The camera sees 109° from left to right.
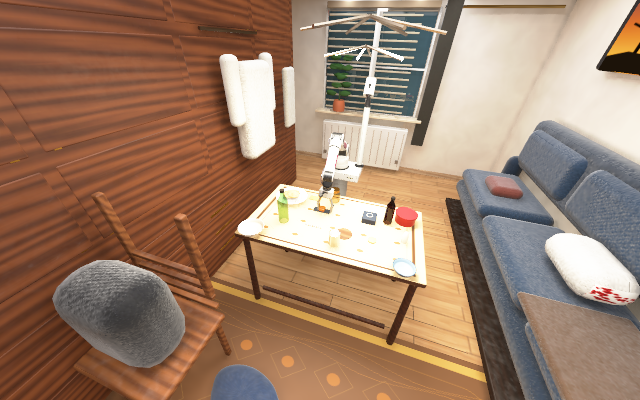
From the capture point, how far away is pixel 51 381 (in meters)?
1.127

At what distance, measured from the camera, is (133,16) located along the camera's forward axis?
1.148 m

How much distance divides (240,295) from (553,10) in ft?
14.844

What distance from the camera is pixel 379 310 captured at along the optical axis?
1.960 meters

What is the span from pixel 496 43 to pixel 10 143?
14.177 ft

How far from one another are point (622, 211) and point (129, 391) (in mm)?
2849

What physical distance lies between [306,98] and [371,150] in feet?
4.743

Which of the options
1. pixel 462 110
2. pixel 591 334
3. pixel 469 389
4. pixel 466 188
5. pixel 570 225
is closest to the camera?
pixel 591 334

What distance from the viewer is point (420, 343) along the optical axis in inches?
68.97

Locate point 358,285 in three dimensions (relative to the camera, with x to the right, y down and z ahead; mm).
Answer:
(361, 801, 2156)

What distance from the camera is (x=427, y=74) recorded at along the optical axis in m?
3.289

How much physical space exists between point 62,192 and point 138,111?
0.530 metres

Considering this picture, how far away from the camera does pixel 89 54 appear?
40.09 inches

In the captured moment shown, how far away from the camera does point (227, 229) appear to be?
225.2 centimetres

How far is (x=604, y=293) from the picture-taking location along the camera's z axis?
4.104 ft

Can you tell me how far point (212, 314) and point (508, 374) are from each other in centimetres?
193.7

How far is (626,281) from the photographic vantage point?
1.228m

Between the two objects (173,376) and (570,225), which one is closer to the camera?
(173,376)

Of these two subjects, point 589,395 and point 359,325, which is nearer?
point 589,395

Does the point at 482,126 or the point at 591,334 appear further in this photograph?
the point at 482,126

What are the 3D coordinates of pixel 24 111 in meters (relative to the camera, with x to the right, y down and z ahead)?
(-1.121, -0.336, 0.873)

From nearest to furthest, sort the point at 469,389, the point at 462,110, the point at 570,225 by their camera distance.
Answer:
the point at 469,389
the point at 570,225
the point at 462,110

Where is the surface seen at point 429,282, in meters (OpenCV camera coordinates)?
(1.051, 0.792, 2.209)
